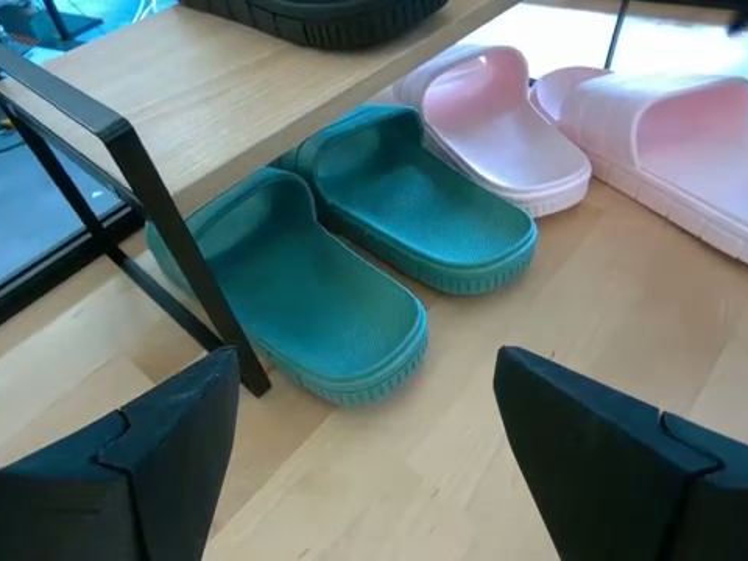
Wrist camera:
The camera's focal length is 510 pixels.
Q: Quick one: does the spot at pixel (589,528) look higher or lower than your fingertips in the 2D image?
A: lower
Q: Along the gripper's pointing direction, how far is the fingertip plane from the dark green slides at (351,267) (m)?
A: 0.206
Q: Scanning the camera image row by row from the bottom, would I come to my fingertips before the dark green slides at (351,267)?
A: yes
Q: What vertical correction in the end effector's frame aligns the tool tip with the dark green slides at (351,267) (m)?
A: 0.043 down
